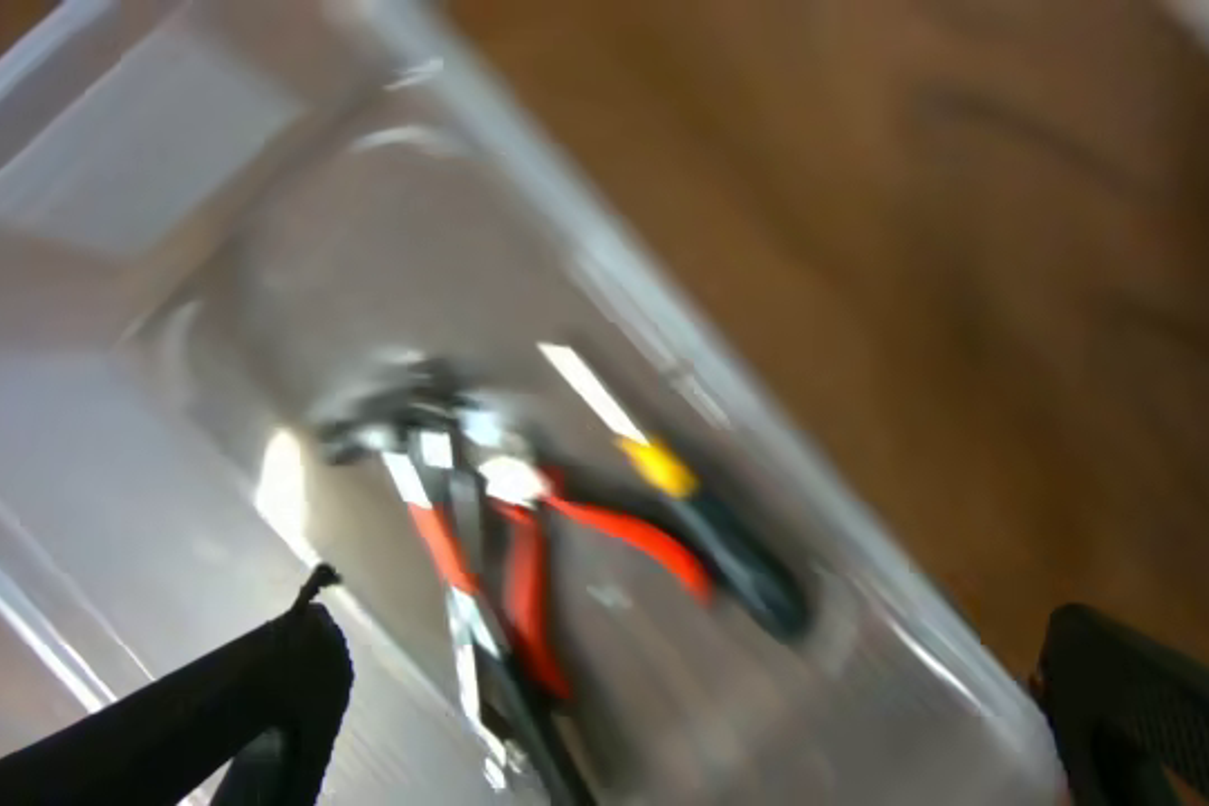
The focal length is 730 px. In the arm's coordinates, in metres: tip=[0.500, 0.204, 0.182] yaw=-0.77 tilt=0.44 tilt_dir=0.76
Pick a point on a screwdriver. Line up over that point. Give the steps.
Screwdriver: pixel (706, 527)
Where the gripper would land: (681, 498)
Error right in the picture ~ 0.009 m
Error up in the picture ~ -0.011 m
Picture right, in the arm's axes = (cos(yaw), sin(yaw)) = (cos(-0.77), sin(-0.77)) = (0.718, -0.696)
Picture up, in the arm's axes = (-sin(yaw), cos(yaw)) = (0.696, 0.718)
Move = error right * picture right + error up * picture up = 0.009 * (0.718, -0.696) + (-0.011) * (0.696, 0.718) = (-0.001, -0.014) m
Target = tip + move = (0.500, 0.204) + (-0.001, -0.014) = (0.499, 0.190) m
Distance to move = sqrt((-0.001)**2 + (-0.014)**2) = 0.014 m
Lined up already (within 0.02 m)? 0.014 < 0.02, so yes
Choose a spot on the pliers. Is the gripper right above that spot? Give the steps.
Pliers: pixel (529, 594)
Where the gripper would land: (681, 498)
Error right in the picture ~ -0.059 m
Error up in the picture ~ -0.039 m
Picture right, in the arm's axes = (cos(yaw), sin(yaw)) = (cos(-0.77), sin(-0.77)) = (0.718, -0.696)
Picture up, in the arm's axes = (-sin(yaw), cos(yaw)) = (0.696, 0.718)
Move = error right * picture right + error up * picture up = -0.059 * (0.718, -0.696) + (-0.039) * (0.696, 0.718) = (-0.070, 0.013) m
Target = tip + move = (0.500, 0.204) + (-0.070, 0.013) = (0.430, 0.217) m
Distance to move = sqrt((-0.070)**2 + 0.013**2) = 0.071 m
Lined up (within 0.02 m)? 0.071 >= 0.02, so no
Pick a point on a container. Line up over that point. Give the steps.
Container: pixel (113, 247)
Where the gripper would land: (681, 498)
Error right in the picture ~ -0.202 m
Error up in the picture ~ 0.091 m
Picture right, in the arm's axes = (cos(yaw), sin(yaw)) = (cos(-0.77), sin(-0.77)) = (0.718, -0.696)
Picture up, in the arm's axes = (-sin(yaw), cos(yaw)) = (0.696, 0.718)
Move = error right * picture right + error up * picture up = -0.202 * (0.718, -0.696) + 0.091 * (0.696, 0.718) = (-0.082, 0.206) m
Target = tip + move = (0.500, 0.204) + (-0.082, 0.206) = (0.418, 0.410) m
Distance to move = sqrt((-0.082)**2 + 0.206**2) = 0.222 m
Lined up already (within 0.02 m)? 0.222 >= 0.02, so no
